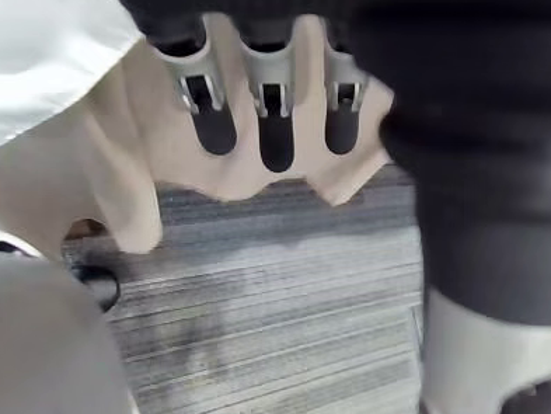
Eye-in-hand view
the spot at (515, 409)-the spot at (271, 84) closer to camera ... the spot at (515, 409)
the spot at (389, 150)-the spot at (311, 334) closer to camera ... the spot at (389, 150)
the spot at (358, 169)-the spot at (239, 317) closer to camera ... the spot at (358, 169)
